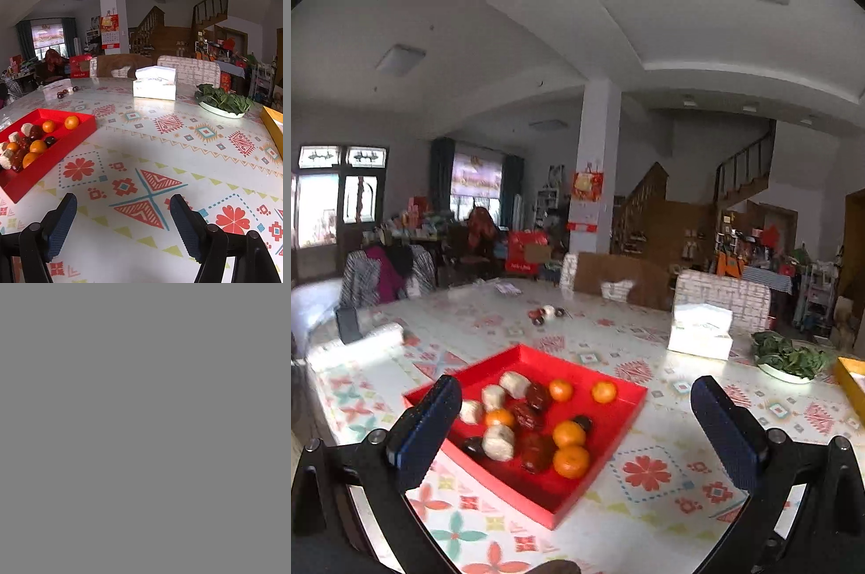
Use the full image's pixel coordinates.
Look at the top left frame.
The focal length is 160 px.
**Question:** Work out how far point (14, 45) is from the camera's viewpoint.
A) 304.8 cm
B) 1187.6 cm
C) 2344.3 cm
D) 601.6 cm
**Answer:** A) 304.8 cm

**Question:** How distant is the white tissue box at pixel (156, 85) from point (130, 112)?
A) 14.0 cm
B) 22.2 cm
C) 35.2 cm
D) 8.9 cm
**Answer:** A) 14.0 cm

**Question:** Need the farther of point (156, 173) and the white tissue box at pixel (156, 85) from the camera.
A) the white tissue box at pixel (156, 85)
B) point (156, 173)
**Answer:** A) the white tissue box at pixel (156, 85)

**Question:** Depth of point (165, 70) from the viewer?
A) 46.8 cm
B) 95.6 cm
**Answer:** A) 46.8 cm

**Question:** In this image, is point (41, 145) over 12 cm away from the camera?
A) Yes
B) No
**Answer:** A) Yes

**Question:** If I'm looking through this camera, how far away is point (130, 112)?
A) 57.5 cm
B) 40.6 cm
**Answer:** B) 40.6 cm

